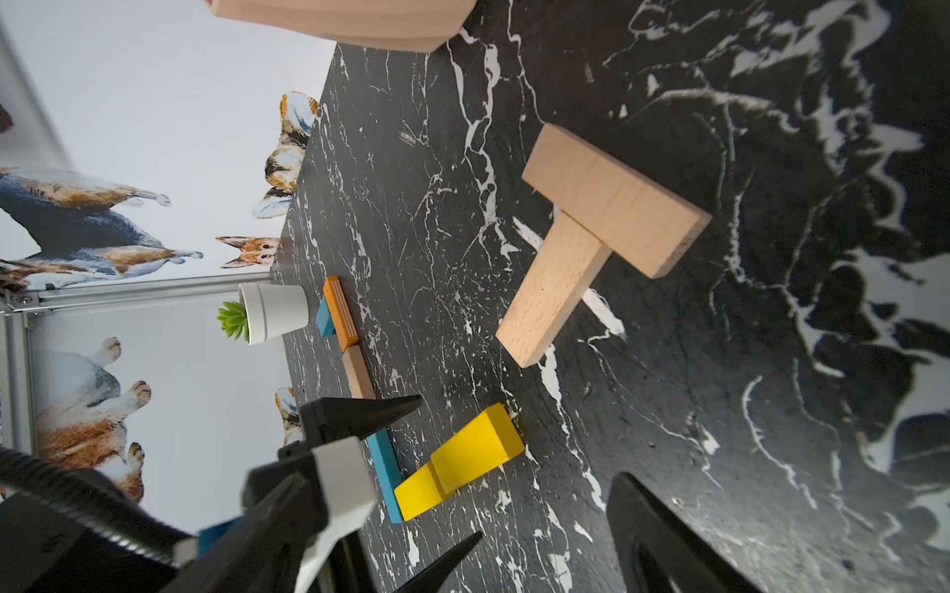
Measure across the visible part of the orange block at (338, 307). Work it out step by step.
True size: about 9.3 cm
Edges: (329, 277), (350, 345)
Apparent size = sqrt((350 - 329)^2 + (345 - 277)^2) = 71 px
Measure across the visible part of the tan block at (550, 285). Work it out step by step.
True size: about 7.3 cm
Edges: (507, 351), (587, 230)
Apparent size = sqrt((587 - 507)^2 + (351 - 230)^2) = 145 px
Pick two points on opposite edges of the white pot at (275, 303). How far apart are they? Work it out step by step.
True size: about 7.8 cm
Edges: (270, 284), (280, 334)
Apparent size = sqrt((280 - 270)^2 + (334 - 284)^2) = 51 px
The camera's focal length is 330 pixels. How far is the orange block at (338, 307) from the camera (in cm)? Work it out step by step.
Distance = focal length * true size / apparent size = 330 * 9.3 / 71 = 43.2 cm
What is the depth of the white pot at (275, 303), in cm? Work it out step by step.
Distance = focal length * true size / apparent size = 330 * 7.8 / 51 = 50.5 cm
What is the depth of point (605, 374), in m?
0.16
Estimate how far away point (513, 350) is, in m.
0.18
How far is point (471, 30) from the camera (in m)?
0.20
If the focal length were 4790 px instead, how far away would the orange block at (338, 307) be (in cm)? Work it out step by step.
Distance = focal length * true size / apparent size = 4790 * 9.3 / 71 = 627.4 cm
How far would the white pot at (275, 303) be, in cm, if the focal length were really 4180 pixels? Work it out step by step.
Distance = focal length * true size / apparent size = 4180 * 7.8 / 51 = 639.3 cm
